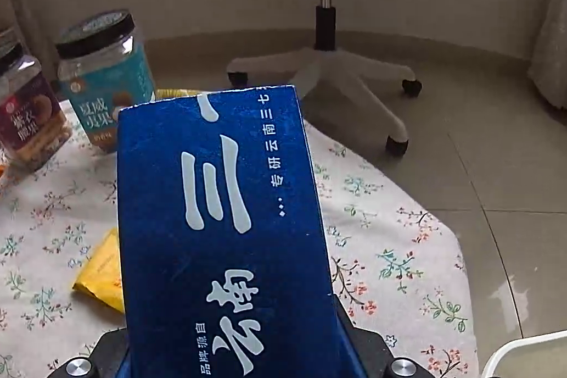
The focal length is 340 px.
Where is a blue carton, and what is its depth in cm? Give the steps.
Position in the image: (233, 324)
Opposite edges: (123, 284), (327, 260)
Span in the image = sqrt((327 - 123)^2 + (284 - 260)^2) = 205 px
Real span ≈ 5.9 cm
Depth = focal length * real span / span in the image = 340 * 5.9 / 205 = 9.8 cm
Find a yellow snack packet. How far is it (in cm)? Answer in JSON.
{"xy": [99, 277], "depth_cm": 27.0}
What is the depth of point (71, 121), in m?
0.46
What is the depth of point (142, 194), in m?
0.10
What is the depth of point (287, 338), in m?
0.09
